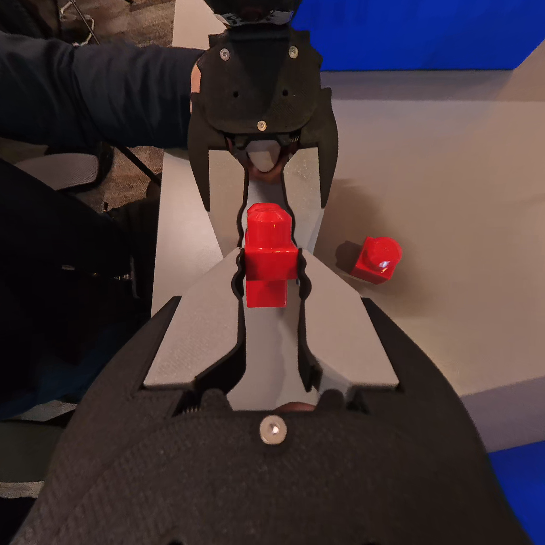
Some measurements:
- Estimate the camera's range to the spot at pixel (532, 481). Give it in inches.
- 6.1 inches
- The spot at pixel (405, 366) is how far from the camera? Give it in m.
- 0.067 metres
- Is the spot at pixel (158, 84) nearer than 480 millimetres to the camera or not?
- yep
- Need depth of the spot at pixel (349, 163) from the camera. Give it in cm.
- 26.7 centimetres
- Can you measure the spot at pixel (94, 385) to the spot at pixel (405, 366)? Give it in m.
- 0.087 metres
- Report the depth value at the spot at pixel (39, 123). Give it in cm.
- 29.0 centimetres
